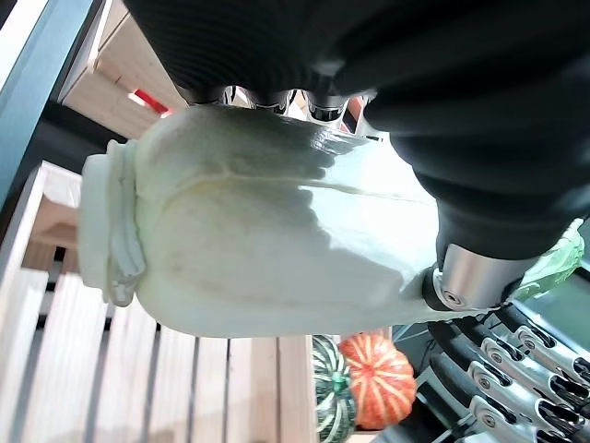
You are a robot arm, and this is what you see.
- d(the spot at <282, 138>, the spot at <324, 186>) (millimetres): 22
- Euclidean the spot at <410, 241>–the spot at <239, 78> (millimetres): 79
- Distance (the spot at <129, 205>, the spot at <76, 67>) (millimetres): 301
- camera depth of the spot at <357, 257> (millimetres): 99
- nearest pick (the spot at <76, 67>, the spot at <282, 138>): spot at <282, 138>
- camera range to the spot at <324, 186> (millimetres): 99
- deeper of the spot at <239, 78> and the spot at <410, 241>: spot at <410, 241>
